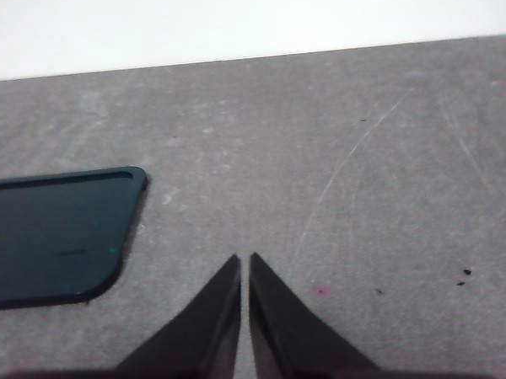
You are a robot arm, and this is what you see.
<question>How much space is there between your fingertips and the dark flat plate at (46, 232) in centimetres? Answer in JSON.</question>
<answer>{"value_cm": 26.1}</answer>
